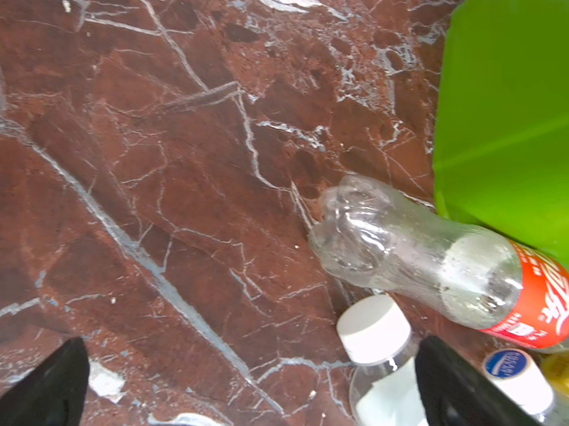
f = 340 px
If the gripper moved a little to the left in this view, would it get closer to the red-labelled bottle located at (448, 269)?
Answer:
no
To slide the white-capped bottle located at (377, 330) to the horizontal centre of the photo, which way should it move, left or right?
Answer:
left
